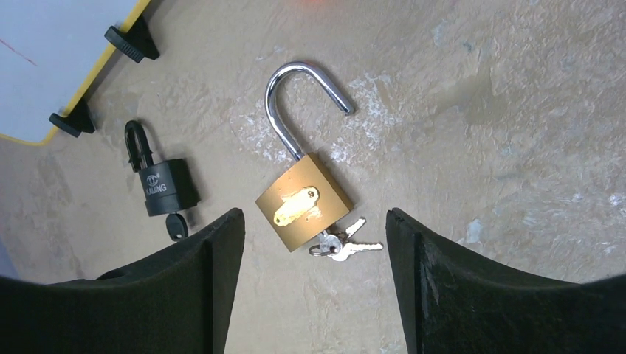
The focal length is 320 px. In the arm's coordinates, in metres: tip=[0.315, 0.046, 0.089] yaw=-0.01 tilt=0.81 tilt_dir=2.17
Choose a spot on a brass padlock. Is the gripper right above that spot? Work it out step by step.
Brass padlock: at (303, 203)
Going straight down, the gripper lands at: (378, 178)
Error right in the image: about -0.050 m
Error up in the image: about -0.021 m
Image right, in the arm's axes = (cos(yaw), sin(yaw)) = (cos(-0.01), sin(-0.01)) = (1.000, -0.010)
Image up, in the arm's axes = (-sin(yaw), cos(yaw)) = (0.010, 1.000)
Move = error right * image right + error up * image up = -0.050 * (1.000, -0.010) + (-0.021) * (0.010, 1.000) = (-0.050, -0.021) m
New position = tip + move = (0.315, 0.046) + (-0.050, -0.021) = (0.265, 0.025) m
Length of the move = sqrt((-0.050)^2 + (-0.021)^2) = 0.054 m
Lined up (within 0.02 m)? 0.054 >= 0.02, so no
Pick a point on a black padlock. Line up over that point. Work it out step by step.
Black padlock: at (170, 191)
Going straight down, the gripper lands at: (378, 178)
Error right in the image: about -0.187 m
Error up in the image: about -0.030 m
Image right, in the arm's axes = (cos(yaw), sin(yaw)) = (cos(-0.01), sin(-0.01)) = (1.000, -0.010)
Image up, in the arm's axes = (-sin(yaw), cos(yaw)) = (0.010, 1.000)
Move = error right * image right + error up * image up = -0.187 * (1.000, -0.010) + (-0.030) * (0.010, 1.000) = (-0.187, -0.028) m
New position = tip + move = (0.315, 0.046) + (-0.187, -0.028) = (0.128, 0.018) m
Length of the move = sqrt((-0.187)^2 + (-0.028)^2) = 0.189 m
Already lined up (within 0.02 m)? 0.189 >= 0.02, so no
